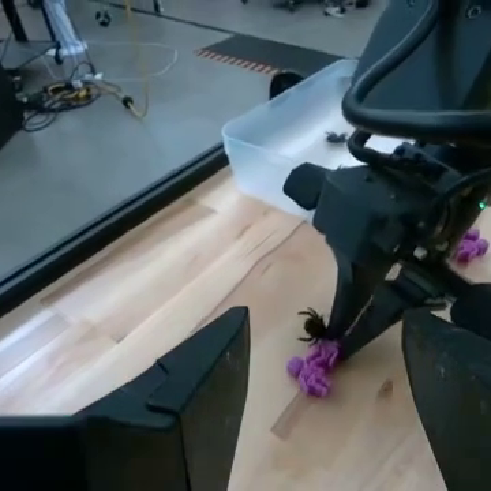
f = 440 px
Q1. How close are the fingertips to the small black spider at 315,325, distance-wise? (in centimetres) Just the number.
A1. 21.7

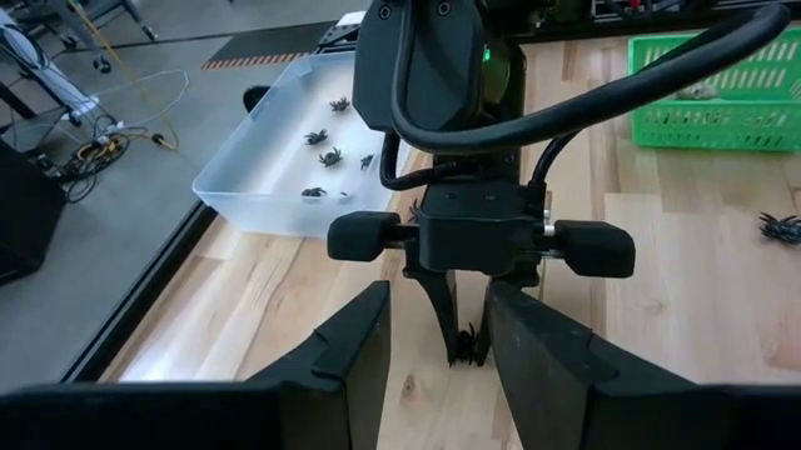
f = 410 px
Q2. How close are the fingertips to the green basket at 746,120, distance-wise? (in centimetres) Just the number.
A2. 35.3

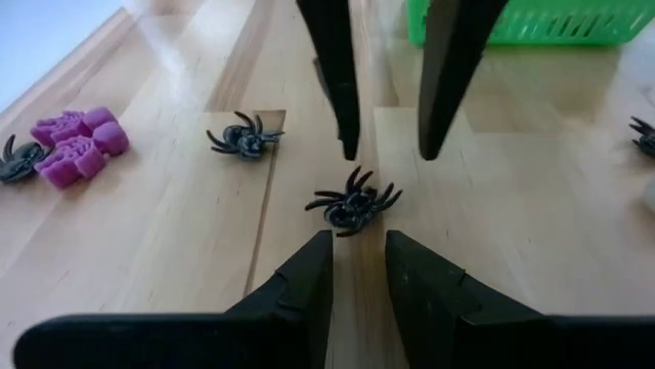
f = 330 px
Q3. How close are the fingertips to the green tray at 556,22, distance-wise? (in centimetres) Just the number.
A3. 17.3

